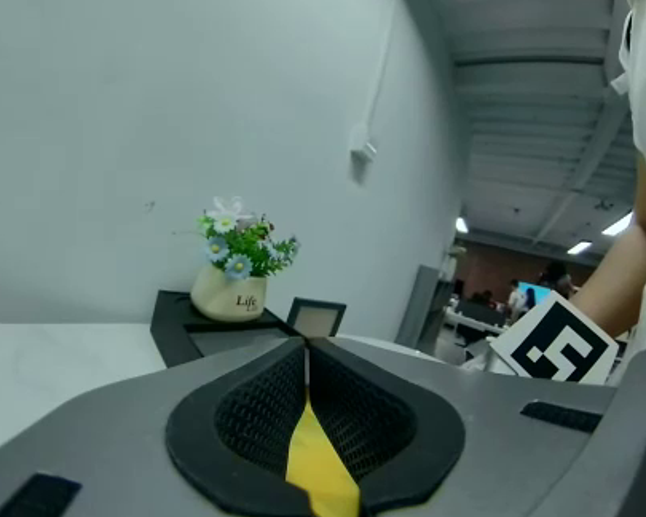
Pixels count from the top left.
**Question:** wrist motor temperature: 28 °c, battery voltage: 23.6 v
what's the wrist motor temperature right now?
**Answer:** the wrist motor is at 28 °c.

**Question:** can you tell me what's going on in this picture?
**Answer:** a gripper with black textured fingers faces a pot of fake-looking flowers and a few dark frames on a white surface by a wall, with someone's arm, a black and white marker and an office area off to the right.

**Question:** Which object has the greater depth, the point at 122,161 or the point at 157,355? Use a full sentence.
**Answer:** Checking the point at 122,161 against the point at 157,355, the farther from the camera turns out to be the point at 157,355.

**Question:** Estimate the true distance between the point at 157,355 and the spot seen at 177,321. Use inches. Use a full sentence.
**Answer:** The real-world distance between the point at 157,355 and the spot seen at 177,321 is approximately 3.3 inches.

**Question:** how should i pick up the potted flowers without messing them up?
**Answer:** grip the pot gently around its sides and keep it upright, staying clear of the petals.

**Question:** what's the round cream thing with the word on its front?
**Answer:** a small flower pot

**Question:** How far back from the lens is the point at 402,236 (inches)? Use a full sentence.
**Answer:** The distance between the lens and the point at 402,236 is 45.6 inches.

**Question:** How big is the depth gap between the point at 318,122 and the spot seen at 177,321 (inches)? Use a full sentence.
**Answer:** The additional distance from the camera to the point at 318,122, beyond the spot seen at 177,321, is 9.7 inches.

